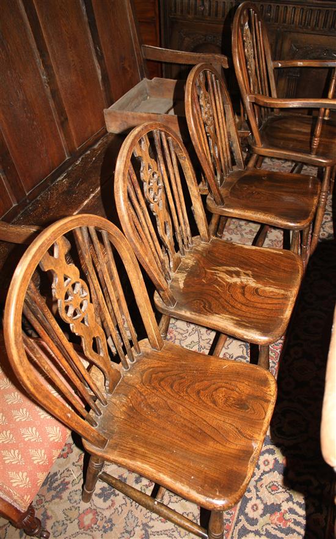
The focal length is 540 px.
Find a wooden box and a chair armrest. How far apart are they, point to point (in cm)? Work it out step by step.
Wooden box: at (149, 106), depth ≈ 251.8 cm
Chair armrest: at (182, 56), depth ≈ 239.7 cm
Offset across the image ≈ 23.5 cm
Depth offset = 251.8 - 239.7 = 12.1 cm
Total distance = √(offset across the image² + depth offset²) = √(23.5² + 12.1²) = 26.4 cm
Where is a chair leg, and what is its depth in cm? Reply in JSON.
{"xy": [321, 208], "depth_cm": 207.9}
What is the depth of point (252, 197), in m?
1.84
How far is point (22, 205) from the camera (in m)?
1.91
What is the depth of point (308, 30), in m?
2.51
